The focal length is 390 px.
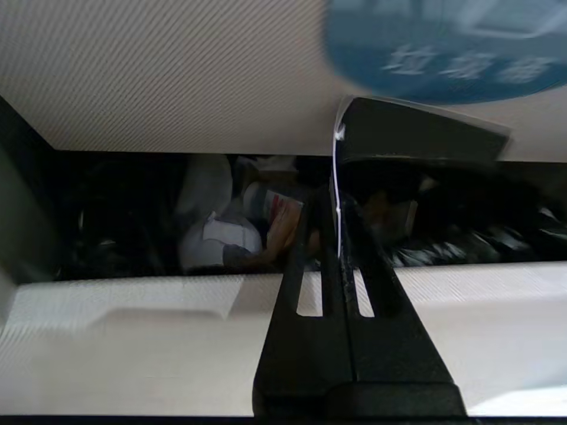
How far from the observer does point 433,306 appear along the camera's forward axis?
0.494 ft

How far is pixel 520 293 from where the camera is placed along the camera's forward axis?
0.154 meters

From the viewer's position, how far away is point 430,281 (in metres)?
0.153

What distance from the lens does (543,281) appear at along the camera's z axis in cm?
15.6

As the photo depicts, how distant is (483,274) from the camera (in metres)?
0.156
